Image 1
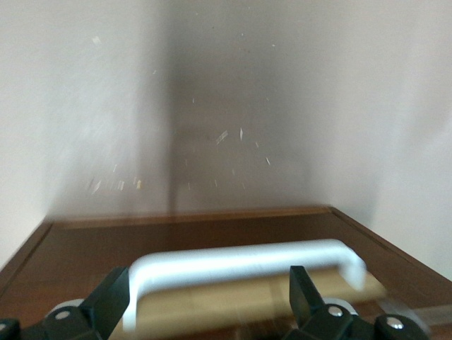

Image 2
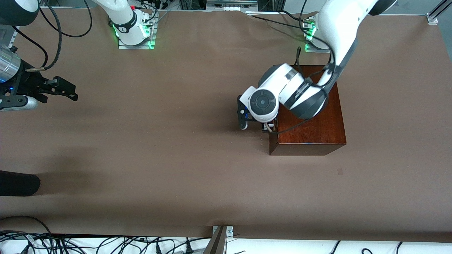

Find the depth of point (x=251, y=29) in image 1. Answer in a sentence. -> Seen from the camera, point (x=251, y=29) in image 1 lies at a depth of 28.1 centimetres.
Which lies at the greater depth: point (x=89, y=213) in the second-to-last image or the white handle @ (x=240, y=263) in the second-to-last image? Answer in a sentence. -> Given point (x=89, y=213) in the second-to-last image and the white handle @ (x=240, y=263) in the second-to-last image, the farther one from the lens is point (x=89, y=213) in the second-to-last image.
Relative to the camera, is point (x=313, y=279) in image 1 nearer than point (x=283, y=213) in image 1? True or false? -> True
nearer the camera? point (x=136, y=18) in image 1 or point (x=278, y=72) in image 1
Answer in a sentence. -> Looking at point (x=136, y=18) in image 1 and point (x=278, y=72) in image 1, what sits nearer the lens is point (x=136, y=18) in image 1.
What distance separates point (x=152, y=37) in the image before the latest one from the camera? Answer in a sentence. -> From the lens, point (x=152, y=37) in the image before the latest one is about 25.9 centimetres away.
